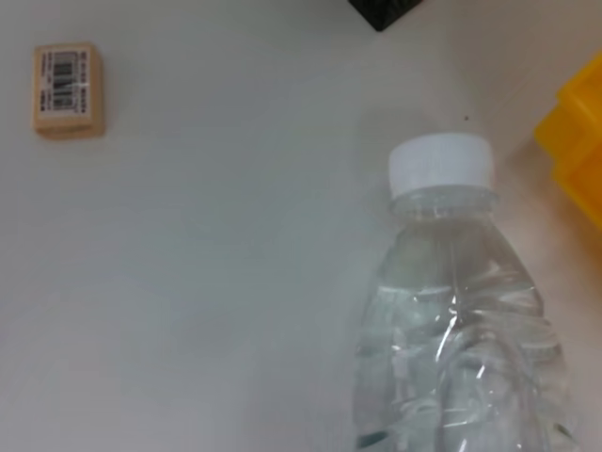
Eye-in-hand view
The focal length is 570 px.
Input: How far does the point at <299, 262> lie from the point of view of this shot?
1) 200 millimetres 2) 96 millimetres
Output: 1) 200 millimetres
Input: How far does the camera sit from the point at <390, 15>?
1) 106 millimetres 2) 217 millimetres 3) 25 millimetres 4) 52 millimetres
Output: 2) 217 millimetres
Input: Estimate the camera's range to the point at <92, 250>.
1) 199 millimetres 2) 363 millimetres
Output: 1) 199 millimetres
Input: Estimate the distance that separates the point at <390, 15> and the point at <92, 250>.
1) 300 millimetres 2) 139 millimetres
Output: 2) 139 millimetres
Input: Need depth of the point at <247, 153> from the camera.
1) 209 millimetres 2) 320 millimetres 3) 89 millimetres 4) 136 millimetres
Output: 1) 209 millimetres
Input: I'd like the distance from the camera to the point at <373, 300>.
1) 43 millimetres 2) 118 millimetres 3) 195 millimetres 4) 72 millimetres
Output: 3) 195 millimetres
